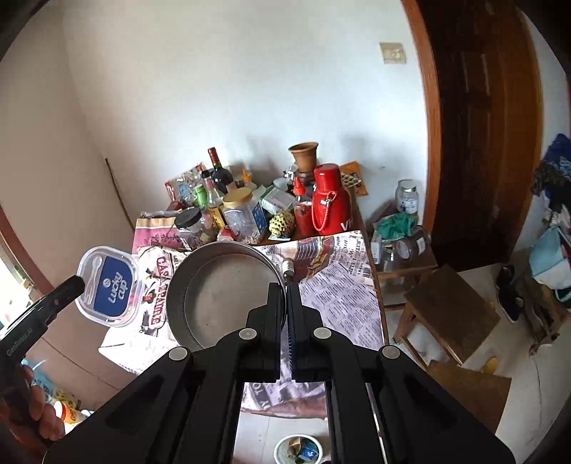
Q1. Along the viewing direction, how far away is point (424, 146), in cm? Round it. Reply in plain English.
A1. Roughly 68 cm.

Q2. Length of the straight line joining point (268, 232) and point (424, 146), in cm? Round it. Reply in plain English.
A2. Approximately 70 cm.

Q3. Quick one: depth of point (130, 204), in cm? Round it. Reply in plain English.
A3. 103 cm from the camera.

Q4. Which is closer: point (288, 67), point (414, 325)? Reply in plain English.
A4. Point (288, 67) sits closer.

Q5. What is the depth value of point (115, 242), in cm? Round it. Reply in plain English.
A5. Roughly 96 cm from the viewpoint.

